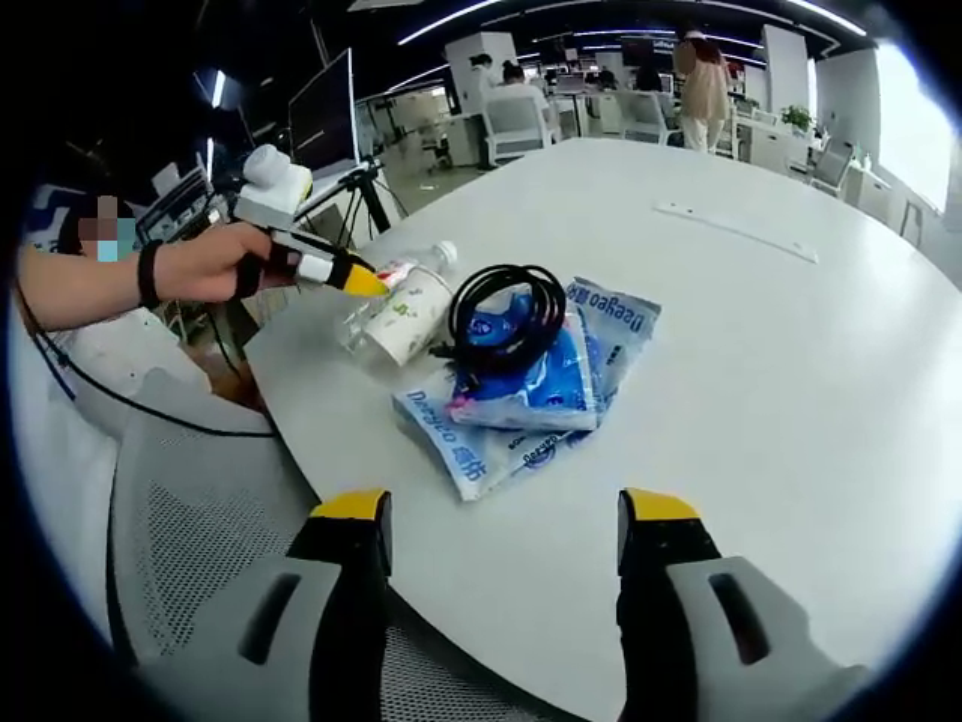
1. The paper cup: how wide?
1.9 inches
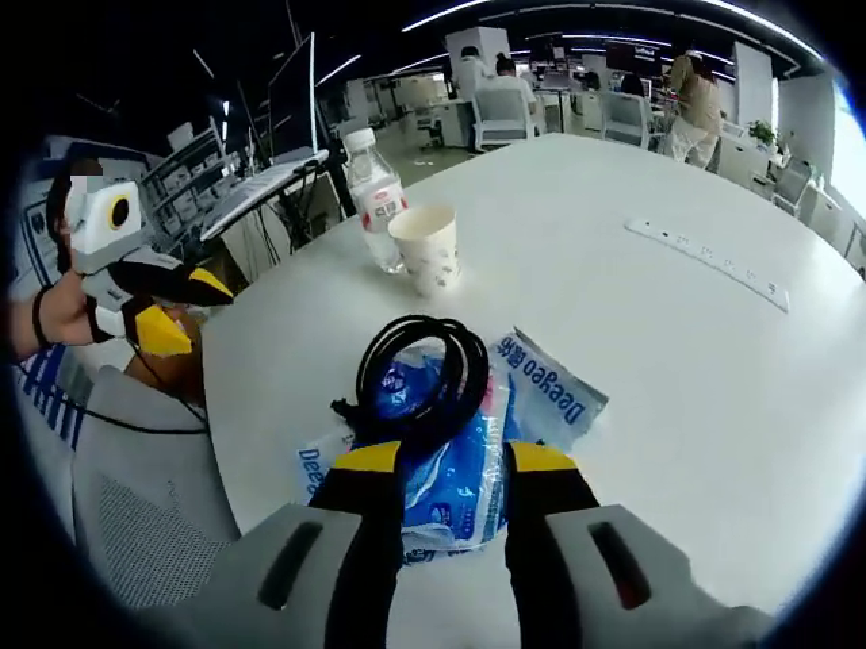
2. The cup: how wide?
2.0 inches
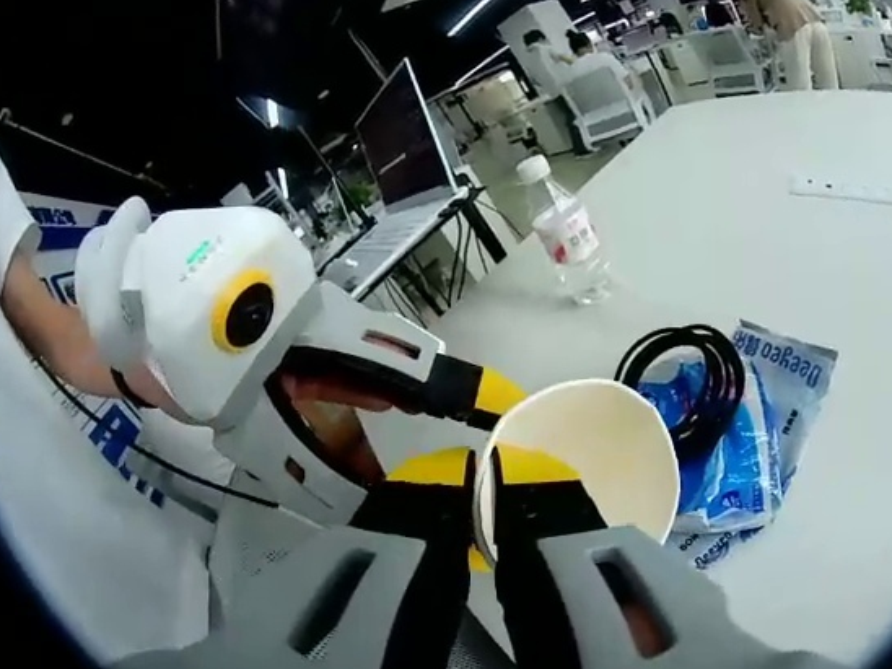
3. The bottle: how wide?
2.2 inches
